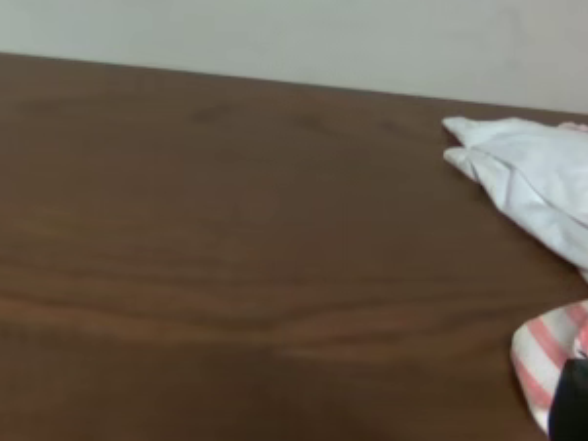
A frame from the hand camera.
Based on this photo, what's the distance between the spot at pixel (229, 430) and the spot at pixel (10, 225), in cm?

19.0 cm

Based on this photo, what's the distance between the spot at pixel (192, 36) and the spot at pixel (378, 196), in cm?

24.9 cm

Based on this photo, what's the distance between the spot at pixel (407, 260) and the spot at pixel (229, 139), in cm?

17.8 cm

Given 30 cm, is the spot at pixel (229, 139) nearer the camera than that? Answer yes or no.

no

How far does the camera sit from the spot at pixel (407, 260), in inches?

16.1 in

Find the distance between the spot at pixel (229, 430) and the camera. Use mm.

287 mm

